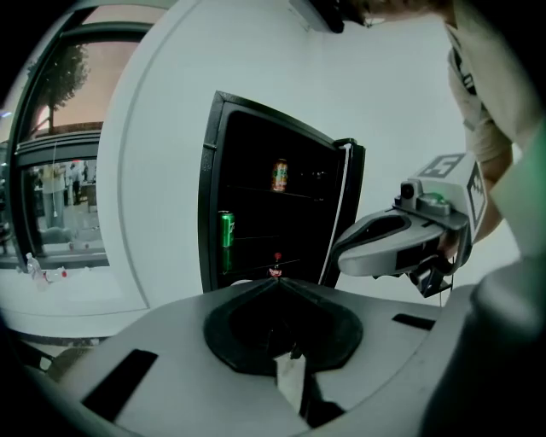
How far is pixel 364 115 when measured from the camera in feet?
1.758

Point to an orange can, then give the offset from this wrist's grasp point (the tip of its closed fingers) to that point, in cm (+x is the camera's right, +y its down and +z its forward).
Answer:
[279,175], offset (0.5, -19.4, 31.3)

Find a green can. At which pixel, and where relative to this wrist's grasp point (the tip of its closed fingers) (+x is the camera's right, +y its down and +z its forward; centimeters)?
[226,228], offset (-16.4, -1.7, 28.2)

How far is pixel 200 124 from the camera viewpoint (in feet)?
1.382

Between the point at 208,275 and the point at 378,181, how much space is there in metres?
0.798

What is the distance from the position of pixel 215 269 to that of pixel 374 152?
0.846 metres

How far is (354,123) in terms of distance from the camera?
1.922ft

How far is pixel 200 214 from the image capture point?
0.678ft

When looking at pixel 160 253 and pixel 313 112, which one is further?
pixel 313 112

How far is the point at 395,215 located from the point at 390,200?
60.2 cm

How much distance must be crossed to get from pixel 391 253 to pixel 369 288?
841mm

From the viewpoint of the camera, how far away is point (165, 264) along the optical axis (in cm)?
44.4

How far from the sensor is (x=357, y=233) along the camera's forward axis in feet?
0.378

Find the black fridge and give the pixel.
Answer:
(274,213)

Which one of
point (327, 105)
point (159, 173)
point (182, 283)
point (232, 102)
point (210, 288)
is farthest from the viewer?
point (327, 105)

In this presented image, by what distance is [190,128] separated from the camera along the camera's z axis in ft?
1.324

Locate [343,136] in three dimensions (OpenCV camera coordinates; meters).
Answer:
(0.406, -0.486, 0.645)

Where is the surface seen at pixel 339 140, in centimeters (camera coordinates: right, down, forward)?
(18.7, -22.6, 32.5)

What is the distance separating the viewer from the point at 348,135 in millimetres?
623

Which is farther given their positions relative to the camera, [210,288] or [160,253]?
[160,253]
